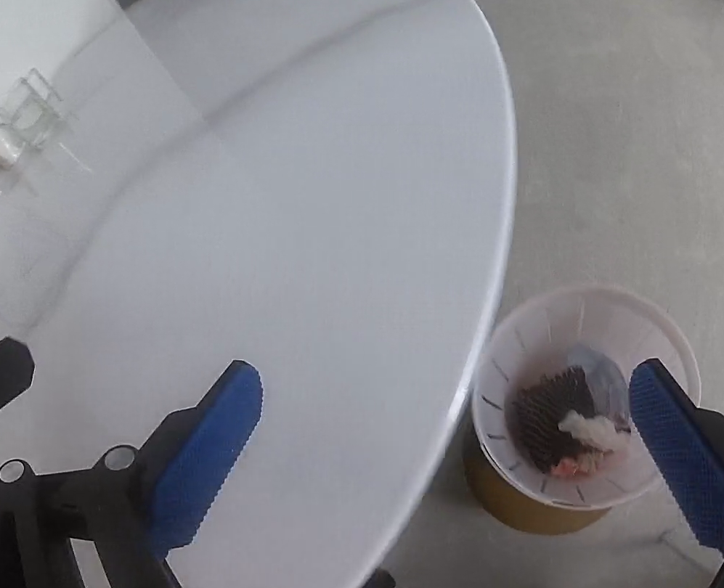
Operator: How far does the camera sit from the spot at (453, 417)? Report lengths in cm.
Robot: 24.7 cm
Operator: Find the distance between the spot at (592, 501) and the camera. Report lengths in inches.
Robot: 15.6 in
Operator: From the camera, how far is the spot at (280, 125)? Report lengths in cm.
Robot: 39.5 cm
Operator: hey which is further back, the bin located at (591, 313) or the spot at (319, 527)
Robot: the bin located at (591, 313)
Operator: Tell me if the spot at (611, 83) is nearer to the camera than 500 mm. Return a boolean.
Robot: false
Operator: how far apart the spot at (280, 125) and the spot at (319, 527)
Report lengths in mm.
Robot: 335 mm
